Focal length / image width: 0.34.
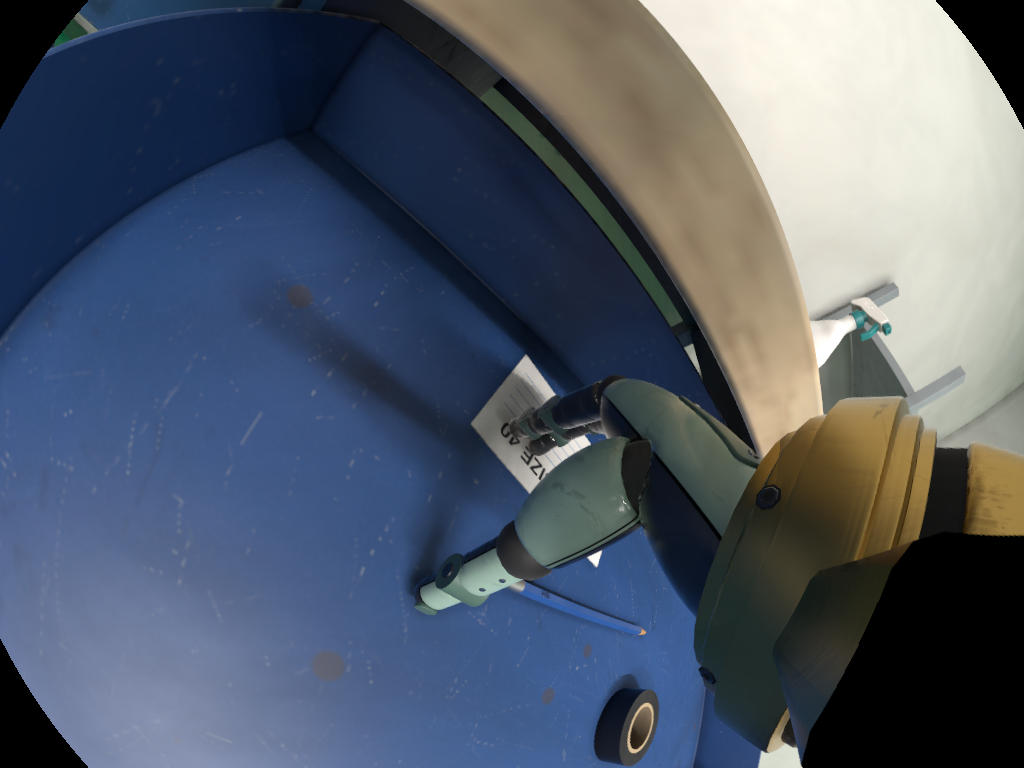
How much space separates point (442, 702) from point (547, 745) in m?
0.082

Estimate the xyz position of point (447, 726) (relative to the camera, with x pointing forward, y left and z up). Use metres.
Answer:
(0.090, 0.027, -0.141)

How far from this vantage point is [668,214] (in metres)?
0.073

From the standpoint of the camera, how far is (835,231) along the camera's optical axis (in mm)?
506

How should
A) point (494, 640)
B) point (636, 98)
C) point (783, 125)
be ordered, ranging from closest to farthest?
point (636, 98)
point (494, 640)
point (783, 125)

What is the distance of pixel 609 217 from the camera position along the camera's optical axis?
67.2cm

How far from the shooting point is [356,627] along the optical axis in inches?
3.59

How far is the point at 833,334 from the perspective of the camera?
1.331 ft

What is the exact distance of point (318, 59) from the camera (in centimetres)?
9.8

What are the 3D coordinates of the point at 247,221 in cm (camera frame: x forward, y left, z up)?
(11.1, 12.0, 7.4)

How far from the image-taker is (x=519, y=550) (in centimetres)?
8.3

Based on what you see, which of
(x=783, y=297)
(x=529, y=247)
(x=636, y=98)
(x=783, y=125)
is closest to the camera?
(x=636, y=98)

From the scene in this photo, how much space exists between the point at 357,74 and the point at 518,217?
0.137 m

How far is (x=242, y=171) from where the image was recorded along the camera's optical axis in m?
0.113

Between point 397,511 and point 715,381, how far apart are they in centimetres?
64.8

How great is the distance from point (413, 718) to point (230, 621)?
7.7cm

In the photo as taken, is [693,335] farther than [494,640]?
Yes

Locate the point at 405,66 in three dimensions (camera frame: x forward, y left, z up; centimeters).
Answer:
(12.5, 5.8, 17.3)

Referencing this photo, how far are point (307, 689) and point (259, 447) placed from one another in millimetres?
86

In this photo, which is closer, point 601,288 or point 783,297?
point 783,297

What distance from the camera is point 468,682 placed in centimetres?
10.8

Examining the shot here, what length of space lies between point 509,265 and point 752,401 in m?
0.162

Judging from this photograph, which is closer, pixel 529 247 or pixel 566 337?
pixel 529 247
